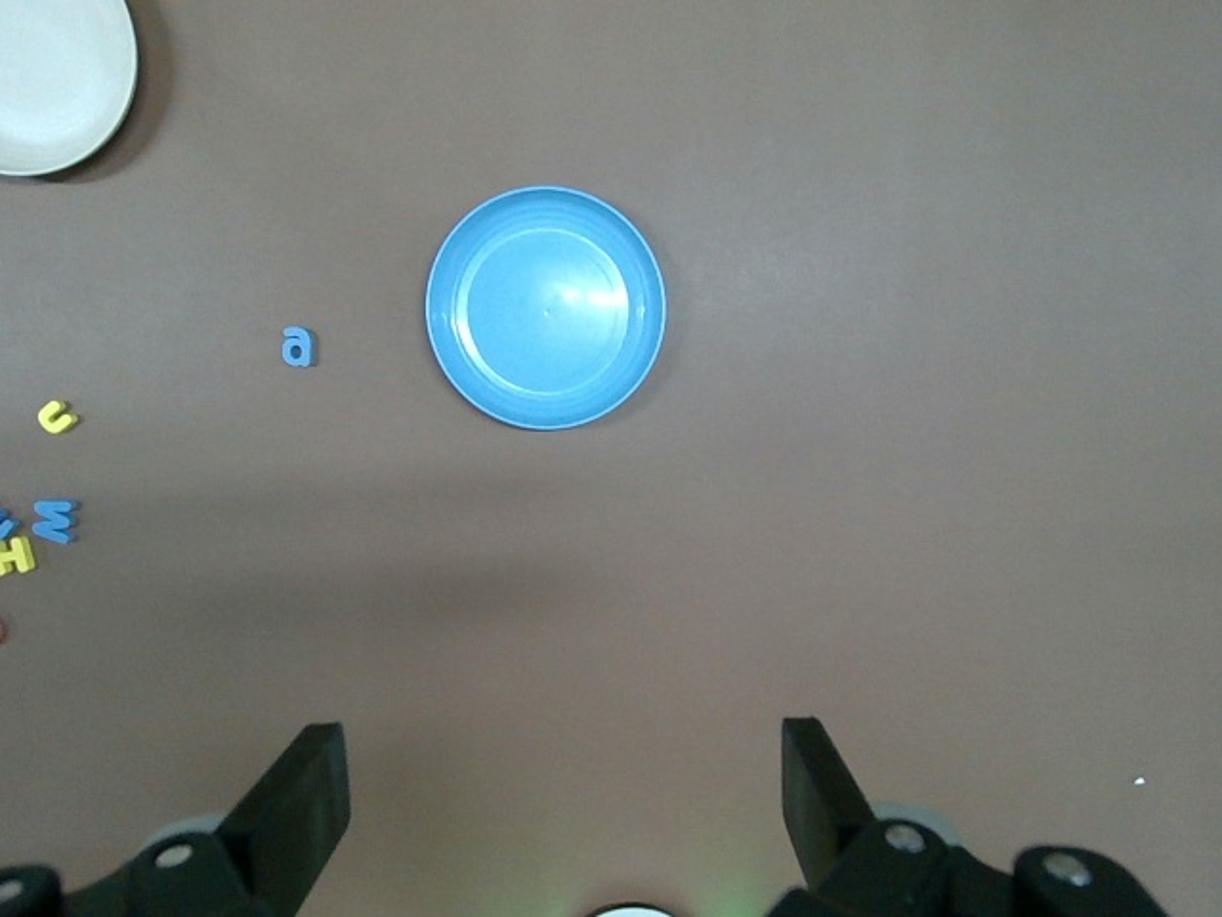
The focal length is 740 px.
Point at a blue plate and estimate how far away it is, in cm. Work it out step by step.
Pixel: (545, 304)
Edge pixels: (546, 188), (546, 428)
Span in the image = 428 - 188 = 240 px
True span: about 19.8 cm
Depth = focal length * true span / span in the image = 740 * 19.8 / 240 = 61.0 cm
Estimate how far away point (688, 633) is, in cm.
67.5
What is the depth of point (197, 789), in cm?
68.9
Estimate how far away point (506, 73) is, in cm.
60.5
